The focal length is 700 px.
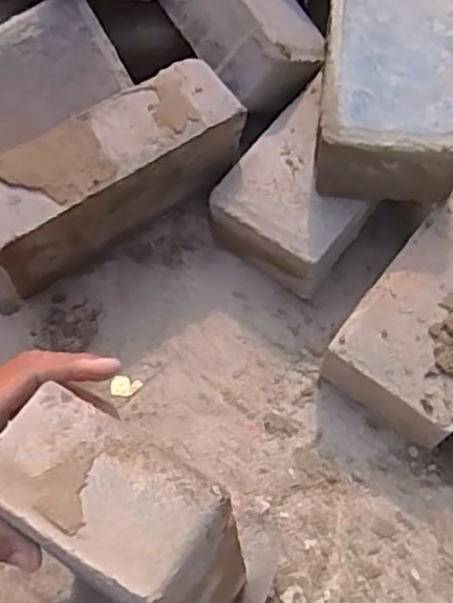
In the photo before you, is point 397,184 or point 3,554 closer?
point 3,554

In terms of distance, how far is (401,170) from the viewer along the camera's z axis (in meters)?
0.51

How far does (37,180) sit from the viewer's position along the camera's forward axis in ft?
1.62

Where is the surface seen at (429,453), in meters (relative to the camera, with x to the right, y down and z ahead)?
(0.155, 0.116, 0.526)

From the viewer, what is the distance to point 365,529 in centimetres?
50.4

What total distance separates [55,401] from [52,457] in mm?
29

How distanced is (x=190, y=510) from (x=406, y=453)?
272 mm

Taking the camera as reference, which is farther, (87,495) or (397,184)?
(397,184)

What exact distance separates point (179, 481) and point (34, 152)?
0.29 meters

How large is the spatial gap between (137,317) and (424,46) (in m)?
0.30

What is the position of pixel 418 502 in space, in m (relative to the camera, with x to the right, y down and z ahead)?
(0.143, 0.150, 0.511)

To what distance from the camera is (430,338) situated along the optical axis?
49.8 centimetres

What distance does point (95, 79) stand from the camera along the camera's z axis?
0.55 m

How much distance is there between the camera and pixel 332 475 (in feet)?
1.71

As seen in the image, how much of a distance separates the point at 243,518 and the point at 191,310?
0.17 metres

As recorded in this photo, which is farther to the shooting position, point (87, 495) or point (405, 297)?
point (405, 297)

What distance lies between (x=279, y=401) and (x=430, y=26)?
0.31 meters

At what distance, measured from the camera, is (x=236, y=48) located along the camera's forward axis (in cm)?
57.3

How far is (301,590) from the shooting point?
1.593 ft

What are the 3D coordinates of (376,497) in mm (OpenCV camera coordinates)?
(112, 147, 514)

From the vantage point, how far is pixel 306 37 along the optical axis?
592 mm
